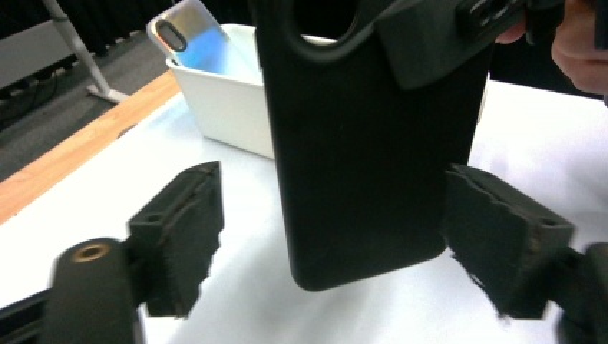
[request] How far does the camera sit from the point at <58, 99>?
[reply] Close to 166.0 cm.
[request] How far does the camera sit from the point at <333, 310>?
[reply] Close to 22.1 cm.
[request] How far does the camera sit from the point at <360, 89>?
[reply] Close to 10.1 cm.
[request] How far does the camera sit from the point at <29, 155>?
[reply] Close to 136.6 cm.
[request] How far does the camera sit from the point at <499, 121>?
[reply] Close to 35.0 cm.
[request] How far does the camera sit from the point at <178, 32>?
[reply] Close to 29.7 cm.
